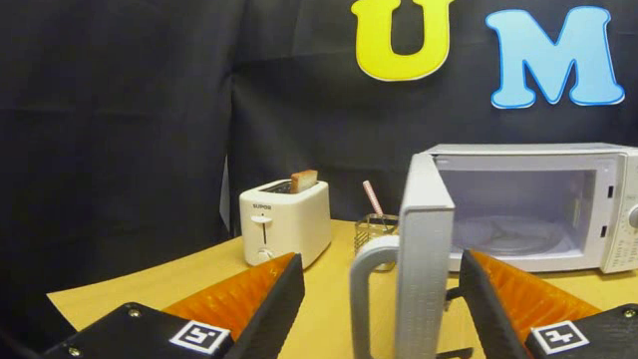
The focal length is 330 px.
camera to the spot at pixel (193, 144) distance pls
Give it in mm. Approx. 996 mm.
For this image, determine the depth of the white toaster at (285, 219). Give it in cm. Approx. 55.1 cm.
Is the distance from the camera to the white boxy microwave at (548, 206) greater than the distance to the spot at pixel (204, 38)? No.
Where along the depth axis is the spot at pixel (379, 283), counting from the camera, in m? Approx. 0.521 m.
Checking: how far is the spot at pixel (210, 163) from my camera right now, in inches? Approx. 41.7 in.
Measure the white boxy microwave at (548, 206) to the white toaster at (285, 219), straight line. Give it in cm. Approx. 55.5 cm.
